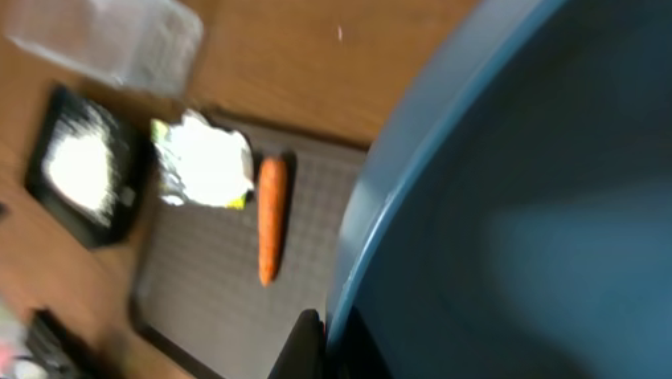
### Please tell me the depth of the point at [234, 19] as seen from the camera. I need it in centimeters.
54.1 cm

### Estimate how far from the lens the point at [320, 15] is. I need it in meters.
0.476 m

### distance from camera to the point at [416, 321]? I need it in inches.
5.1 in

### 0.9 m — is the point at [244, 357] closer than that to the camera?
yes

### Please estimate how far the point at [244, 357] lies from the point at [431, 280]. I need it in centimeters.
40.8 cm

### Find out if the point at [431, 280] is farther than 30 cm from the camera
no

